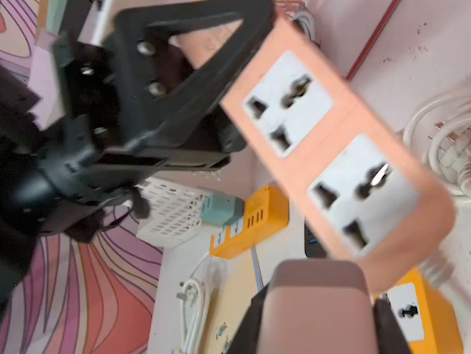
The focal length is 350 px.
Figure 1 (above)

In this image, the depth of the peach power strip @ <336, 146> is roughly 137 mm.
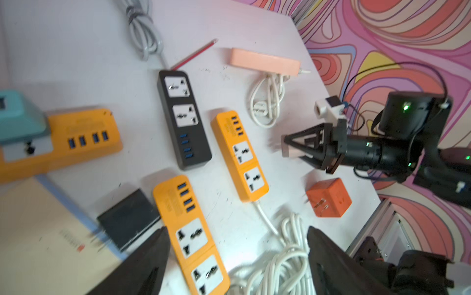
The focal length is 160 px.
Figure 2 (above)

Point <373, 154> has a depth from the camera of 282 mm.
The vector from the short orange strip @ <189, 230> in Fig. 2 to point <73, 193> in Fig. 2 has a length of 147 mm.
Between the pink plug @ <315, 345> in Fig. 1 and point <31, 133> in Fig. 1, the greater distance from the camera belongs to point <31, 133> in Fig. 1.
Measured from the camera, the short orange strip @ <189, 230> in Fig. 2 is 220 mm away.
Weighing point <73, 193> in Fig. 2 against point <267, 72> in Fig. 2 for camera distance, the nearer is point <73, 193> in Fig. 2.
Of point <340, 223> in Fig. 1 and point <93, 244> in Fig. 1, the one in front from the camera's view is point <340, 223> in Fig. 1.
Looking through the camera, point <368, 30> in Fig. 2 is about 518 mm away.
